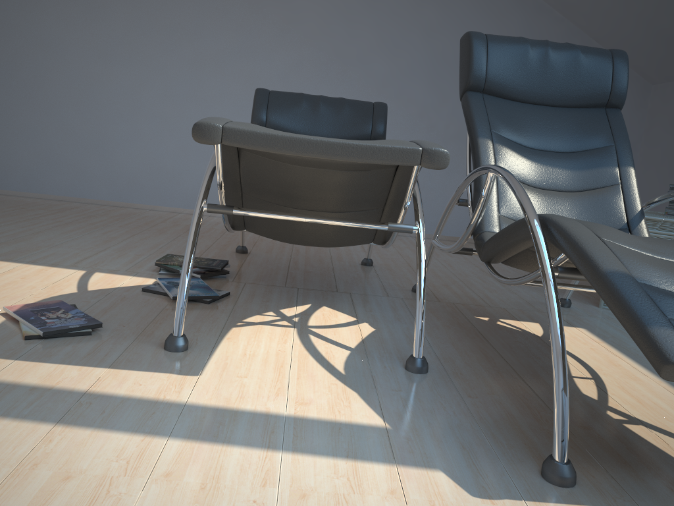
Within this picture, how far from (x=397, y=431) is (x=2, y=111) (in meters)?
4.71

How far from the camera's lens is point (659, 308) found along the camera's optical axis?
3.97 ft

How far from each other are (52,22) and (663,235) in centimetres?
464

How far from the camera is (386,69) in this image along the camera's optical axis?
485 cm

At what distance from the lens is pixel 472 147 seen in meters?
2.40

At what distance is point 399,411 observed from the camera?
1544mm

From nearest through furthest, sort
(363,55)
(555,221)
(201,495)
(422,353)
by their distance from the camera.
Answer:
(201,495), (555,221), (422,353), (363,55)

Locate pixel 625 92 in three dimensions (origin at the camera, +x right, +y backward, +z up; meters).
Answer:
(1.27, -2.56, 0.70)

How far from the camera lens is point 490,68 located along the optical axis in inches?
99.7

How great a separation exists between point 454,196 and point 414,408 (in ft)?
3.58

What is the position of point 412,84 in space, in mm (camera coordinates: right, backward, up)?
(631, -4883, 1407)

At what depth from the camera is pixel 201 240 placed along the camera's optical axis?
3.76 metres

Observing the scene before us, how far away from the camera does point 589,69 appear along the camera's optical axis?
2572mm

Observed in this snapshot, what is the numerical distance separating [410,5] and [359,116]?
214 cm

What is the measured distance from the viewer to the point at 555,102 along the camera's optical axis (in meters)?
2.59

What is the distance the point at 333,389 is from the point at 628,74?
1976mm

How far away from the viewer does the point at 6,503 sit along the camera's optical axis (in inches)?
39.6

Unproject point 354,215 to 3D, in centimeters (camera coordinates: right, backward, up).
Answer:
(7, -227, 14)

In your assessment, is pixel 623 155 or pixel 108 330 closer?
pixel 108 330

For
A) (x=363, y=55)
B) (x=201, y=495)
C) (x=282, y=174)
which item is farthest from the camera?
(x=363, y=55)

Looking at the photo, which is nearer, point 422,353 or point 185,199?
point 422,353

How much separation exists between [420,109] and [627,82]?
247cm

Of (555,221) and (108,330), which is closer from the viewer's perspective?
(555,221)
